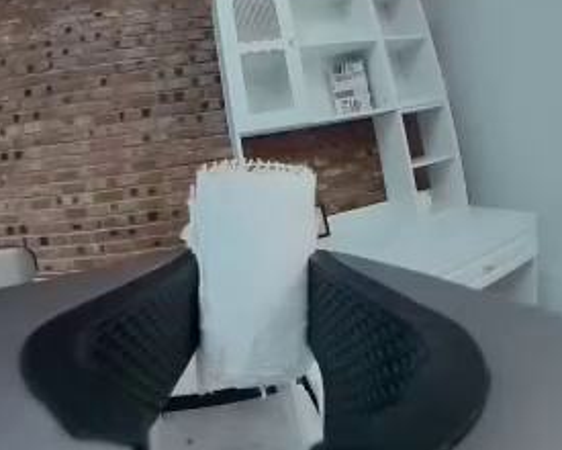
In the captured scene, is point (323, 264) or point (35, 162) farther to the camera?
point (35, 162)

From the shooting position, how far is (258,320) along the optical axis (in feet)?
0.380

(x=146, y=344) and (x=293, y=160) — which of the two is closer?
(x=146, y=344)

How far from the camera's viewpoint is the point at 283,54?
1040mm

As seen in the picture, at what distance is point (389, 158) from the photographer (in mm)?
1389

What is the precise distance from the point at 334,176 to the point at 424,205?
437 millimetres

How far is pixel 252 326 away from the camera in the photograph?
0.116 meters

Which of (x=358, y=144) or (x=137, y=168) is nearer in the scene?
(x=137, y=168)

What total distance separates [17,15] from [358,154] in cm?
192.6

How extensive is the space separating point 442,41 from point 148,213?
1765 millimetres

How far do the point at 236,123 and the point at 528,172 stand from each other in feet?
4.319

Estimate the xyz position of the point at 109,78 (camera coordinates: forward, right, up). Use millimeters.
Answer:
(1179, -801, 620)

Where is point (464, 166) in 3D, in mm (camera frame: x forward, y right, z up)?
(1573, 1008, 255)

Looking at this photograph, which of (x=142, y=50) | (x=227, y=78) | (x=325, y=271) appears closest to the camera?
(x=325, y=271)

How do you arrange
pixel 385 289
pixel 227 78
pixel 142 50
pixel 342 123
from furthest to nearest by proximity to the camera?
1. pixel 342 123
2. pixel 142 50
3. pixel 227 78
4. pixel 385 289

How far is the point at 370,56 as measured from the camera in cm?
121.1

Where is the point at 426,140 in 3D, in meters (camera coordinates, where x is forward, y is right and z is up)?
(1.458, 0.739, 0.384)

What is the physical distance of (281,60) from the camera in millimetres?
1051

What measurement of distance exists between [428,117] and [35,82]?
1927mm

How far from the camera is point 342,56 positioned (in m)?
1.283

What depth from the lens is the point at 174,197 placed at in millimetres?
1359

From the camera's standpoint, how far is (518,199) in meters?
1.330

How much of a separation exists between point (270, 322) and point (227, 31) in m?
1.145
